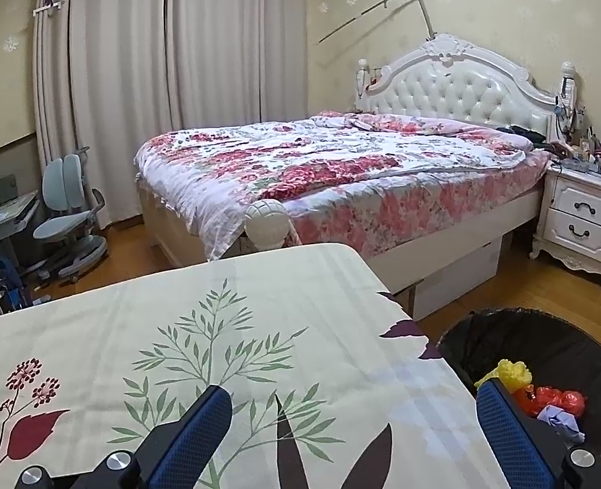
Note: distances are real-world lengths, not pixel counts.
Question: how far away is the point at 510,275 from the point at 446,39
A rough figure will do. Reply in plain English.
Answer: The distance separating the point at 446,39 and the point at 510,275 is roughly 1.8 m.

Question: Does the point at 241,225 appear closer to the camera than the point at 487,154 in this picture?
Answer: Yes

Question: Give the depth of the point at 389,276 relative to the camera. A rough figure will do. Reply in plain English.
Answer: The camera is separated from the point at 389,276 by 1.0 m.

Question: How far is the point at 427,254 from the point at 241,225? A rough figure will do. Reply in plain English.
Answer: Taking depth into account, the point at 427,254 and the point at 241,225 are 0.7 m apart.

Question: Of the two, the point at 380,79 and the point at 427,254, which one is farther back? Reply in plain English.
Answer: As for the point at 380,79 and the point at 427,254, the farther away is the point at 380,79.

Question: Give the 3D distance separating the point at 389,276 and the point at 380,79. A rough figure will do. Reply in plain English.
Answer: From the point at 389,276 to the point at 380,79 it is 2.4 m.

